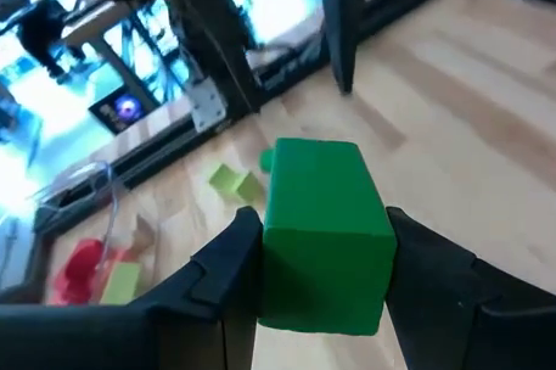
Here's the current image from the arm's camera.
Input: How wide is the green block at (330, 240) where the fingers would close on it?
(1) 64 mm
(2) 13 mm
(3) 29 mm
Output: (3) 29 mm
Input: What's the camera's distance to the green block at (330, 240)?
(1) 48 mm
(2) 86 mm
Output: (2) 86 mm
